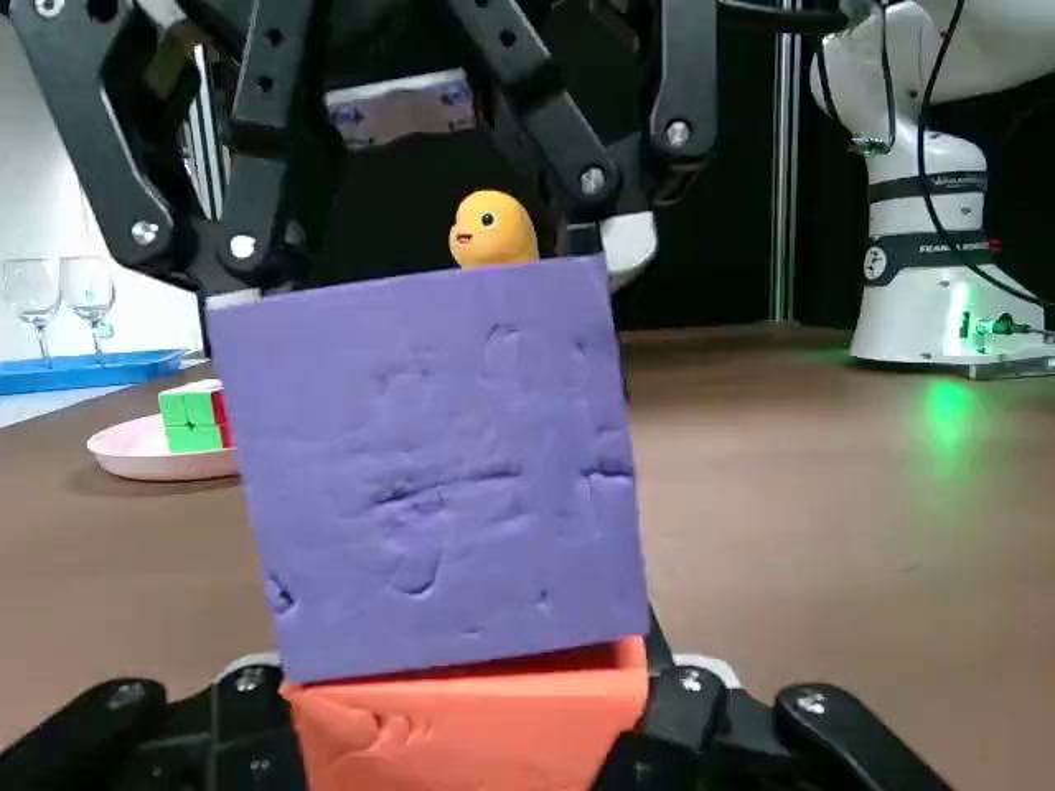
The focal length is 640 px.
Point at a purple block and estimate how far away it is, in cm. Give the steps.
Location: (431, 421)
Edges: (405, 278), (461, 663)
Span in pixels = √((461 - 405)² + (663 - 278)²) = 389 px
Physical span ≈ 5.6 cm
Depth = focal length × physical span / span in pixels = 640 × 5.6 / 389 = 9.2 cm
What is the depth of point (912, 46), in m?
0.62
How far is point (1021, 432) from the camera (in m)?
0.45
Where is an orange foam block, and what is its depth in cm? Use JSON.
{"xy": [533, 724], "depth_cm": 9.4}
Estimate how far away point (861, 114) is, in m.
0.68
